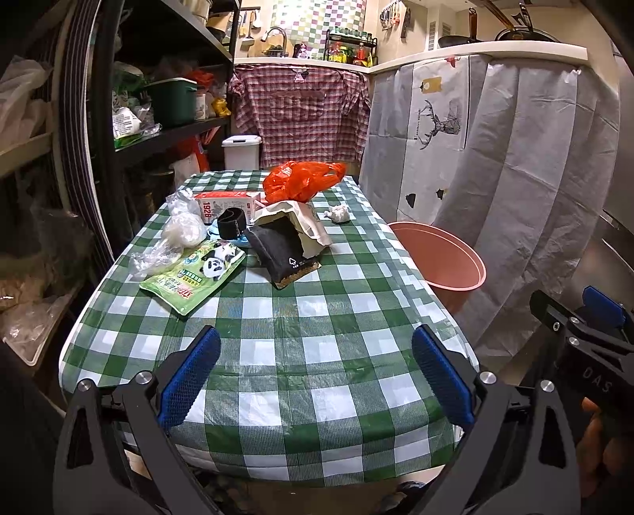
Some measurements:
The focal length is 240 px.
Given the spot at pixel (305, 280) and the spot at pixel (316, 93), return the one closer to the camera.

spot at pixel (305, 280)

Camera distance of the spot at pixel (437, 308), in cm? Leave out the unit.

27.0

If you measured from the camera, would the spot at pixel (197, 230) or the spot at pixel (159, 83) be closer?

spot at pixel (197, 230)

From the camera, how far is the spot at pixel (234, 140), in cm? Leave out the unit.

108.1

Tell me if the spot at pixel (262, 132) is beyond 80 centimeters from the camera. (yes/no)

yes

